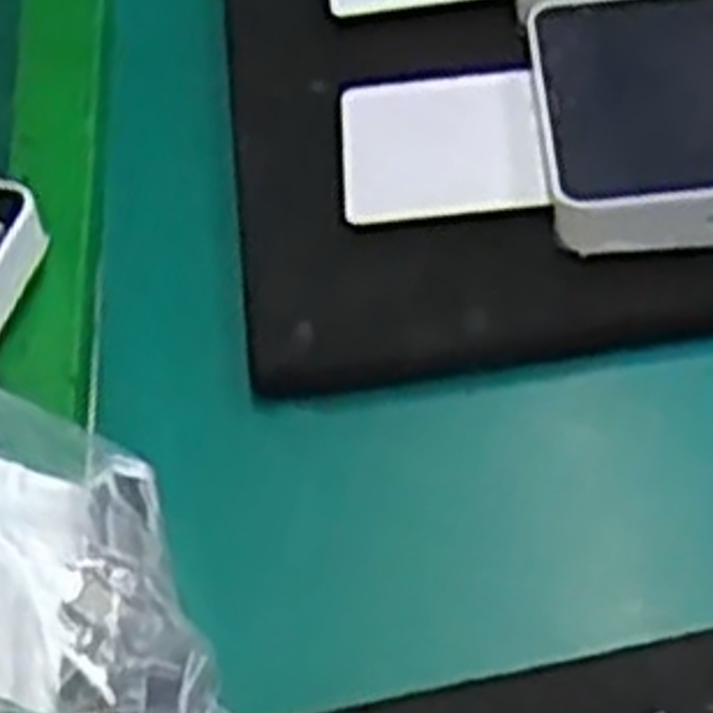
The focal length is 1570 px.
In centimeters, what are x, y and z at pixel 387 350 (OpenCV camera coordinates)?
(0.8, -0.1, 38.6)

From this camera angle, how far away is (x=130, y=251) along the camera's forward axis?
0.43 m

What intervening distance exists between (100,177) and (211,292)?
0.169 ft

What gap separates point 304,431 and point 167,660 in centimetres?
8.4

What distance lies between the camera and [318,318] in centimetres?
39.6

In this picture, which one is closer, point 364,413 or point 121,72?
point 364,413

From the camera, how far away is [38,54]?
471mm

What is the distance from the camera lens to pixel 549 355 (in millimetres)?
385

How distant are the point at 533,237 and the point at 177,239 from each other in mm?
98

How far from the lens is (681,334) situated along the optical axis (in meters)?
0.39

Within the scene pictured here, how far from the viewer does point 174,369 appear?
1.326ft

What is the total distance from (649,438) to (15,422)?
0.15m

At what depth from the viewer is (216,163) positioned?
1.480ft

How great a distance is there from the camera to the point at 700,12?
1.427 ft

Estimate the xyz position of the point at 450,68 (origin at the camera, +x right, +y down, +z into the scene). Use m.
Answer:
(0.026, -0.079, 0.441)

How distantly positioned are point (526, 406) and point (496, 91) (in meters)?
0.10

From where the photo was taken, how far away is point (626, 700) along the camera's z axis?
1.028 feet

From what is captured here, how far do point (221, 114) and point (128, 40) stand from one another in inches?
1.62

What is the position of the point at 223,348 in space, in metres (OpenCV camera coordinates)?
(-0.034, -0.002, 0.406)
